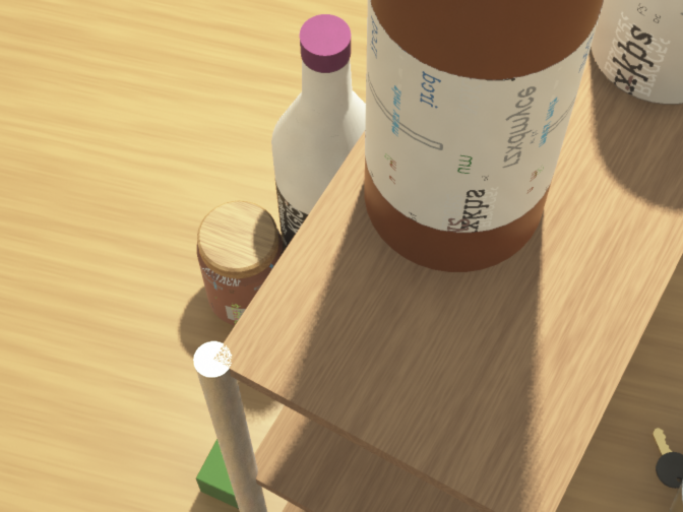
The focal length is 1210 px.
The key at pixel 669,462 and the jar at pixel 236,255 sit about 35.3 cm from each other.
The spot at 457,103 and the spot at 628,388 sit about 52.8 cm from each other.
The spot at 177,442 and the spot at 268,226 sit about 17.8 cm from each other.
